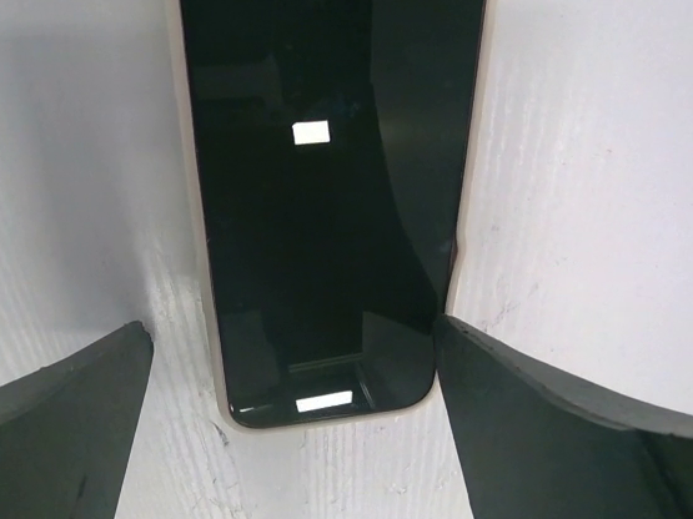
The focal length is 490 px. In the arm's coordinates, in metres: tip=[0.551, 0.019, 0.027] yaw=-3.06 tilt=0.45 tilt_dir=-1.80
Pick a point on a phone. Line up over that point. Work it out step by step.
Phone: pixel (331, 69)
Where the gripper would land: (289, 322)
Error right in the picture ≈ 0.010 m
Error up in the picture ≈ 0.072 m
Picture right, in the arm's axes = (cos(yaw), sin(yaw)) = (cos(-3.06), sin(-3.06)) = (-0.997, -0.082)
Picture up, in the arm's axes = (-sin(yaw), cos(yaw)) = (0.082, -0.997)
Move = error right × picture right + error up × picture up = 0.010 × (-0.997, -0.082) + 0.072 × (0.082, -0.997) = (-0.004, -0.073) m
Target = tip + move = (0.551, 0.019) + (-0.004, -0.073) = (0.547, -0.054) m
Length of the move = √((-0.004)² + (-0.073)²) = 0.073 m
Lined up already (within 0.02 m)? 0.073 ≥ 0.02, so no
